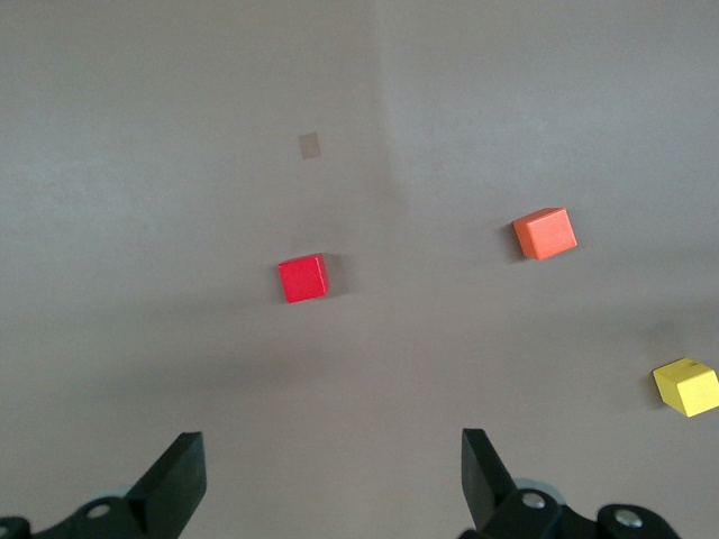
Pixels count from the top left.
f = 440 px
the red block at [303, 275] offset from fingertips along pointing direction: 36 centimeters.
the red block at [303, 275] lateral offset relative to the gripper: Left 6 centimeters.
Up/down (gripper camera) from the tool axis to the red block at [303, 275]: Up.
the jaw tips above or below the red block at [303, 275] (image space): Below.
